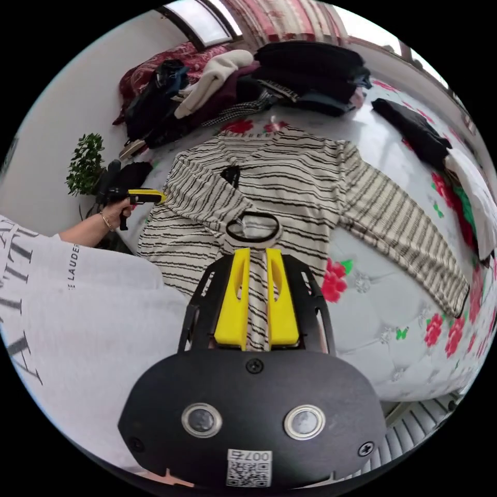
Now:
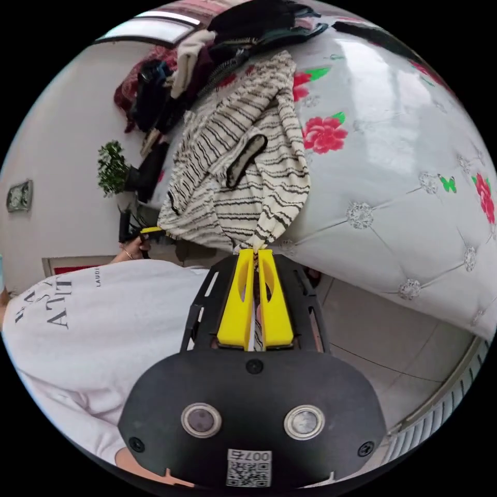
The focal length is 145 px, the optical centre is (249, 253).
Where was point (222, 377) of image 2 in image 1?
on the gripper
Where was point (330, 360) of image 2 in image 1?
on the gripper
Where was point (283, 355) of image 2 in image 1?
on the gripper
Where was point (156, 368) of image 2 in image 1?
on the gripper
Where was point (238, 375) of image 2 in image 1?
on the gripper
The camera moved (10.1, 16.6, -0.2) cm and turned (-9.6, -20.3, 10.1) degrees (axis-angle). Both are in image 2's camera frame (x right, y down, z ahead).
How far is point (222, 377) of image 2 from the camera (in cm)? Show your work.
Same point in image 1: it moves with the camera, so can't triangulate
Depth by eye: about 4.0 cm
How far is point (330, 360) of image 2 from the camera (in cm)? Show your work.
Same point in image 1: it moves with the camera, so can't triangulate
Depth by eye: about 4.3 cm
